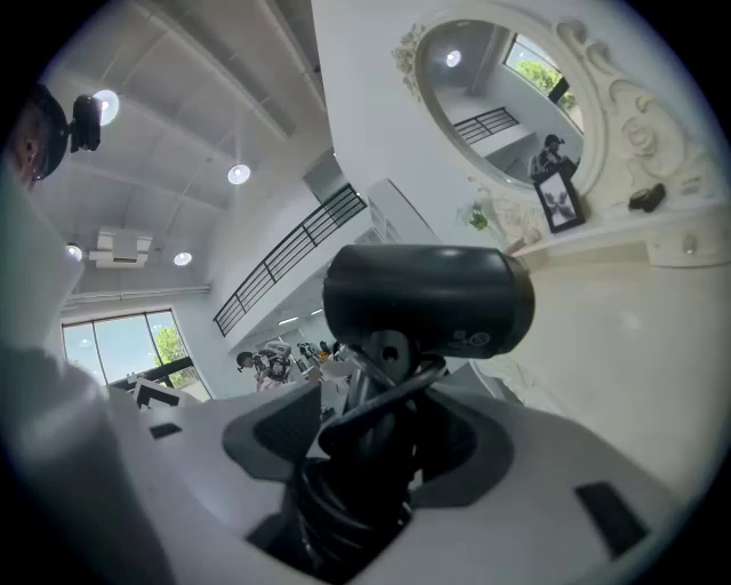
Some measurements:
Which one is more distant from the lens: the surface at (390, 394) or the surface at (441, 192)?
The surface at (441, 192)

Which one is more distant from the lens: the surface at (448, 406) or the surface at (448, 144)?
The surface at (448, 144)

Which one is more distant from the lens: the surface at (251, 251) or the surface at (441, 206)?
The surface at (251, 251)

